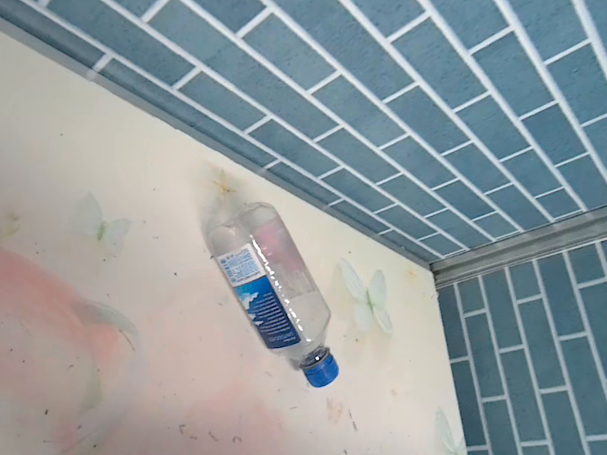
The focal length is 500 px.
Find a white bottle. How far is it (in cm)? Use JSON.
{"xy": [249, 240], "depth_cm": 41.2}
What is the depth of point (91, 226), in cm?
36.0
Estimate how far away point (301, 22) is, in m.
0.394
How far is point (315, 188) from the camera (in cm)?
61.9
